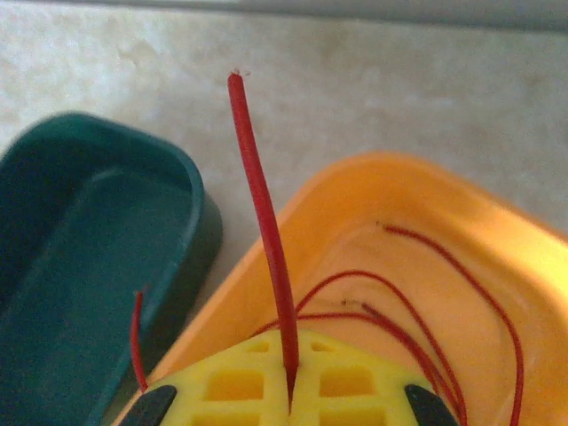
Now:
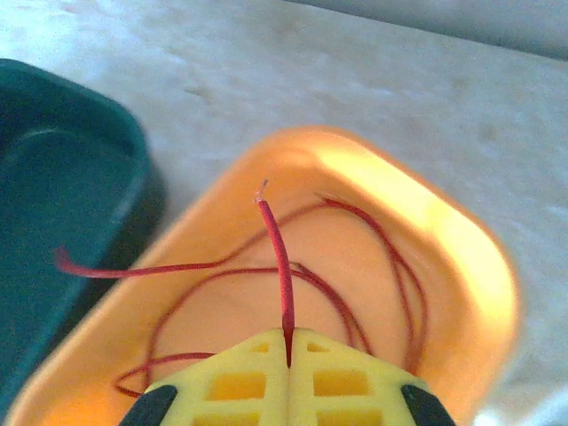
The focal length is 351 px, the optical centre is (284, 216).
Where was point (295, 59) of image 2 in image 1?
[345, 78]
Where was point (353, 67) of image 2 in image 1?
[408, 78]
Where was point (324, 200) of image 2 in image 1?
[388, 229]
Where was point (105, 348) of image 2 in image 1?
hidden
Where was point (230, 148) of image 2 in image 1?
[283, 176]
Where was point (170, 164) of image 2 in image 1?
[225, 197]
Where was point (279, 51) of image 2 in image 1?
[326, 71]
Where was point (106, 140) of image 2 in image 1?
[163, 178]
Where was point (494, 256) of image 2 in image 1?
out of view
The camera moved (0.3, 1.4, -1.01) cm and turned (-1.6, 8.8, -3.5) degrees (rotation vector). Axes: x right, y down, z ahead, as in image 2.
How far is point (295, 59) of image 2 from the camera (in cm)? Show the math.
In image 1: (345, 78)
Lens distortion: small
Without the rotation = (345, 78) rotated by (1.6, -8.8, 3.5) degrees = (299, 71)
Parallax in y = 71 - 59 = 12 px
Pixels from centre = 71 - 216 = -145 px
Depth = (focal length × move down - pixels from centre × move ahead) / parallax = (351 × 1.4 - (-145) × (-1.01)) / 12 = (491.4 - 146.45) / 12 = 344.95 / 12 = 28.7 cm
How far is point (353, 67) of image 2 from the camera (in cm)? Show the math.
In image 1: (408, 78)
Lens distortion: small
Without the rotation = (408, 78) rotated by (1.6, -8.8, 3.5) degrees = (359, 79)
Parallax in y = 79 - 67 = 12 px
Pixels from centre = 79 - 216 = -137 px
Depth = (focal length × move down - pixels from centre × move ahead) / parallax = (351 × 1.4 - (-137) × (-1.01)) / 12 = (491.4 - 138.37) / 12 = 353.03 / 12 = 29.4 cm
